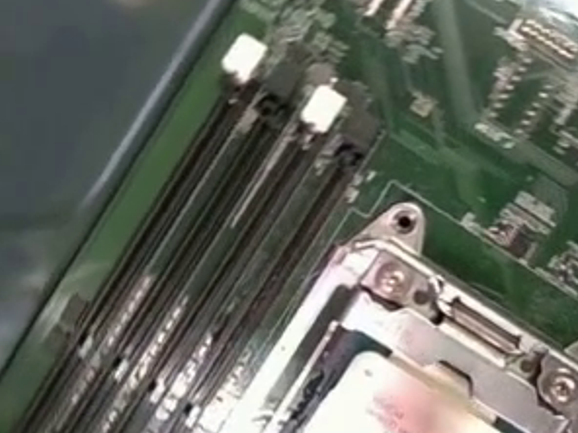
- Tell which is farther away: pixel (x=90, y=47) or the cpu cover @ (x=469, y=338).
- The cpu cover @ (x=469, y=338)
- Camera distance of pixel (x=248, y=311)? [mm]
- 188 millimetres
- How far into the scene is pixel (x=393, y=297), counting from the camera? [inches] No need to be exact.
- 7 inches
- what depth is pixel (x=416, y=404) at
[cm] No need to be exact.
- 18 centimetres
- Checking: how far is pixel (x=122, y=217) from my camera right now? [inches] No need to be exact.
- 8 inches
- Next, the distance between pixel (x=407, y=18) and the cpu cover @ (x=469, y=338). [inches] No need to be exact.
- 3 inches
